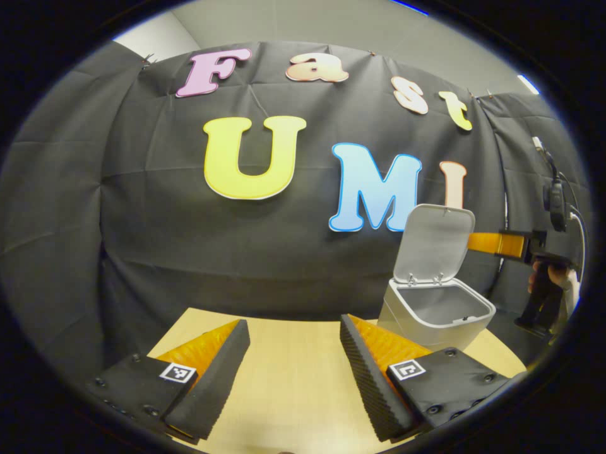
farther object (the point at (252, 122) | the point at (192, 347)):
The point at (252, 122)
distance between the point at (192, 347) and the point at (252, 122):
68.2 centimetres
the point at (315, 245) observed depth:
62.9 centimetres
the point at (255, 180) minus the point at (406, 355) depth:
51.4 centimetres
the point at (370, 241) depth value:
64.2 centimetres
